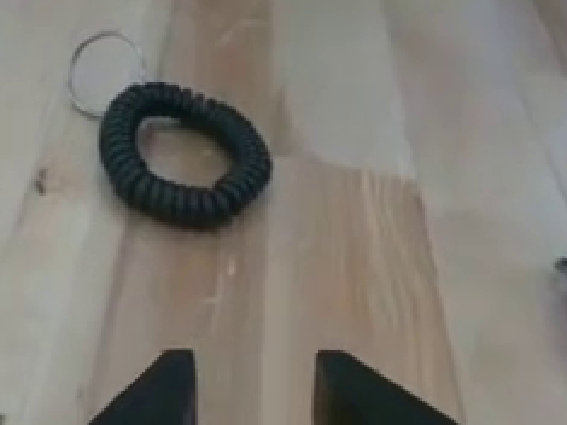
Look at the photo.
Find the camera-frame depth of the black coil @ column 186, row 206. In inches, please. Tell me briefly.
Depth: 7.5 in.
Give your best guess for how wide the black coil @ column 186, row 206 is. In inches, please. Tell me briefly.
Something like 1.8 in.
